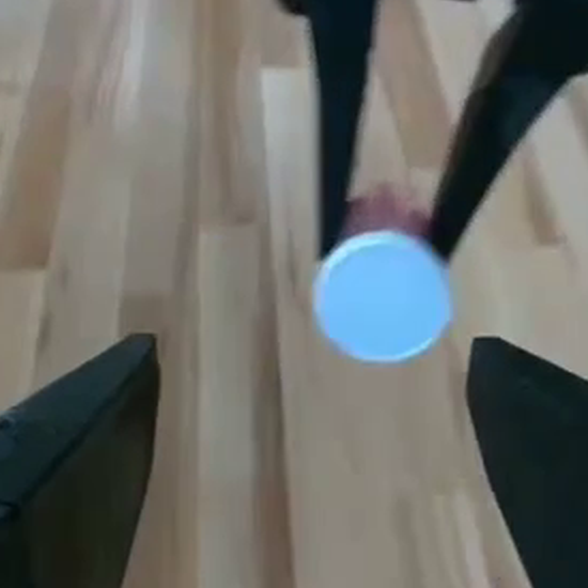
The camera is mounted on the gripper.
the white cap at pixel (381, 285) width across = 31 millimetres
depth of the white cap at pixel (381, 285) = 156 millimetres
